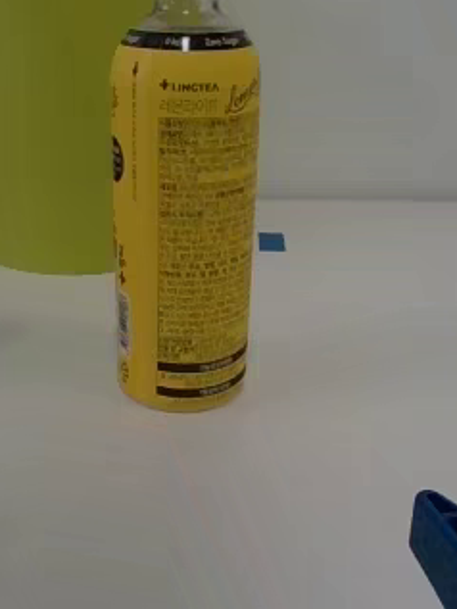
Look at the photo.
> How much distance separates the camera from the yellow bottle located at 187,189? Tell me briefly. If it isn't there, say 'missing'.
Estimated at 307 mm.
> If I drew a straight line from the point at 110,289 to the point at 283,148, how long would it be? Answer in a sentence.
It comes to 236 mm.
